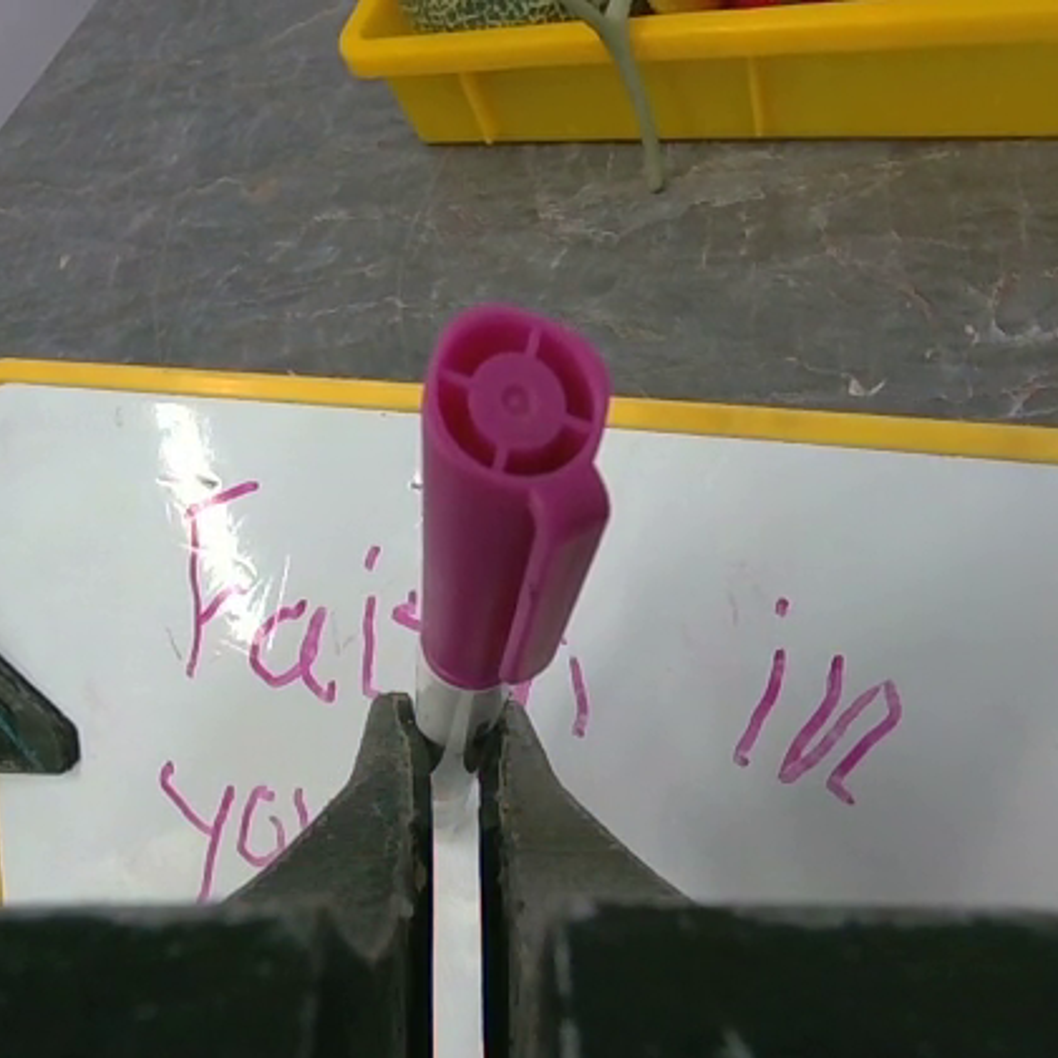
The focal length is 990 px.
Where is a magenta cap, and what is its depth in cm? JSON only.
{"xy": [515, 389], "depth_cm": 6.2}
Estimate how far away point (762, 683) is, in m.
0.18
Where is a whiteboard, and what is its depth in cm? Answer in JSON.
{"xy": [900, 678], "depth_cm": 17.3}
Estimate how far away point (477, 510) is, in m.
0.07
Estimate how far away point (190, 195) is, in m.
0.54
